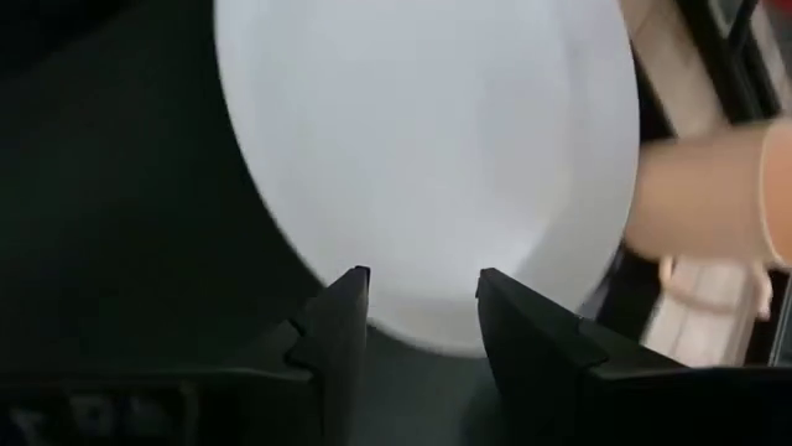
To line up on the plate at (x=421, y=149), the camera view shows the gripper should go up.
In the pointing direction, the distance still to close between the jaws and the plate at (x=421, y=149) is 10.8 cm.
